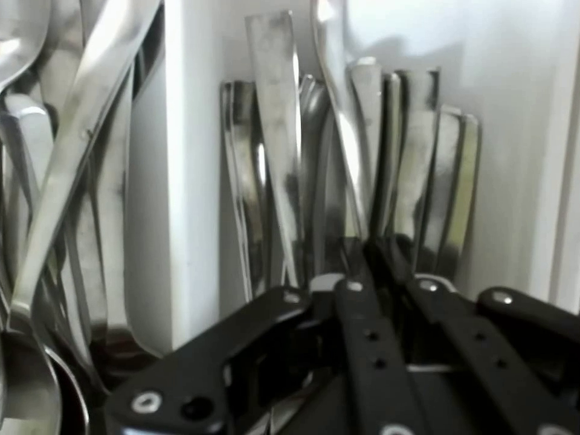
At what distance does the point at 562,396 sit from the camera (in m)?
0.105

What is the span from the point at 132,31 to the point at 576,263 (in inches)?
6.99

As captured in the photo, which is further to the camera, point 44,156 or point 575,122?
point 44,156

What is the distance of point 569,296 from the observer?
0.493ft

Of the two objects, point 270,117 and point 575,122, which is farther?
point 270,117

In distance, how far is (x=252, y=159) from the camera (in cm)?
17.5

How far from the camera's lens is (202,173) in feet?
0.532

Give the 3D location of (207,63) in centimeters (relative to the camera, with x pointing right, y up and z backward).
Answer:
(-3.0, 5.6, -15.9)

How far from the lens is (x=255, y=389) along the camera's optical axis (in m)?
0.105

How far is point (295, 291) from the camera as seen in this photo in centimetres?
12.1

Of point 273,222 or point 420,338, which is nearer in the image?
point 420,338

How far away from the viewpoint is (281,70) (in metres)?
0.165

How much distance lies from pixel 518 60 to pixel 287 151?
86 millimetres

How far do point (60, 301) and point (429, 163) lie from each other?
157mm

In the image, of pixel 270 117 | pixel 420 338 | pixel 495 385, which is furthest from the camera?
pixel 270 117

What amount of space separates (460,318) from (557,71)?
8.7 centimetres

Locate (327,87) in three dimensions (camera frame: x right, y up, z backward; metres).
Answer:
(0.014, 0.050, -0.170)

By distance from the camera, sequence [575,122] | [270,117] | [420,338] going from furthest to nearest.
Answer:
[270,117] > [575,122] > [420,338]

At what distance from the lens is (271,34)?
0.164 metres

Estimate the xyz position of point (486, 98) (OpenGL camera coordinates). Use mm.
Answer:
(74, 45, -169)

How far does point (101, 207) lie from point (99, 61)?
2.19 inches

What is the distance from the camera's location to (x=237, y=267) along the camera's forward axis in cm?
18.4

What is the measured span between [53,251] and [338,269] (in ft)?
0.367
